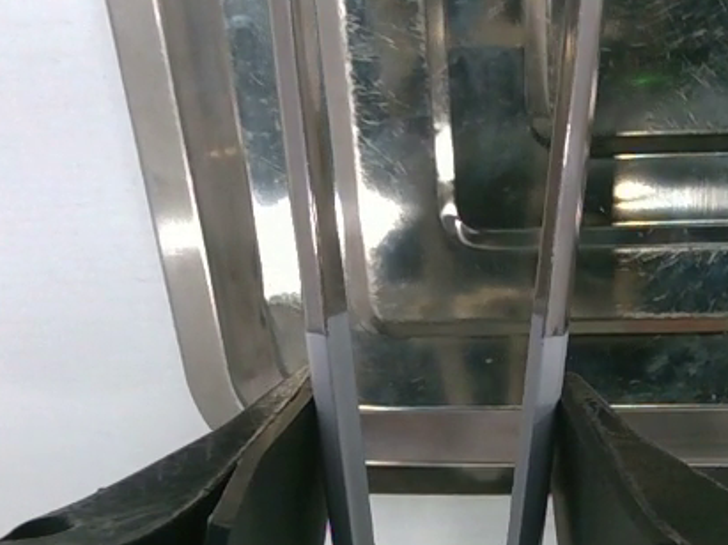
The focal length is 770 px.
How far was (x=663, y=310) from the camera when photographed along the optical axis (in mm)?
174

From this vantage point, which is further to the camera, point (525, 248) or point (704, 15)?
point (525, 248)

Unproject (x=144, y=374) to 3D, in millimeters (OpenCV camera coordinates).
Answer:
(-57, 27, 212)

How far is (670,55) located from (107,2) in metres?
0.118

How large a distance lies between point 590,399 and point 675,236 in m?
0.067

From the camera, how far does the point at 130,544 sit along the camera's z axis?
0.067 meters

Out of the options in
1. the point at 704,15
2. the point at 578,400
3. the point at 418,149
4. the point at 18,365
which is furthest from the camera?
the point at 18,365

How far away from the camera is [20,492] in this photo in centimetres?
23.6

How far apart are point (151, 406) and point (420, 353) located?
0.076 meters

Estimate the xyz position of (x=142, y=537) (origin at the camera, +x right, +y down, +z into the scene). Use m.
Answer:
(-0.019, 0.024, 0.071)

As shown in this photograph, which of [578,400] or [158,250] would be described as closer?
[578,400]

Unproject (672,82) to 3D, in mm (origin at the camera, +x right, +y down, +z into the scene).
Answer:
(65, -40, 156)

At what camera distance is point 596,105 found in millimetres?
161

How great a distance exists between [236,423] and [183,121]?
0.086 m

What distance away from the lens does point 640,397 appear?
0.603 feet

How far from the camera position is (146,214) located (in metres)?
0.194

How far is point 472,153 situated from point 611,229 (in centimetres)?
3.6

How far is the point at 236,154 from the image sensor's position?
181 mm

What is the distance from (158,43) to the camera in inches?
6.67

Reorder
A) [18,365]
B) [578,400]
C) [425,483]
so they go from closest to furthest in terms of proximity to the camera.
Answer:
[578,400] < [425,483] < [18,365]

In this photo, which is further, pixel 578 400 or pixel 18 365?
pixel 18 365

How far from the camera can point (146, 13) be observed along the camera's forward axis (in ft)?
0.550
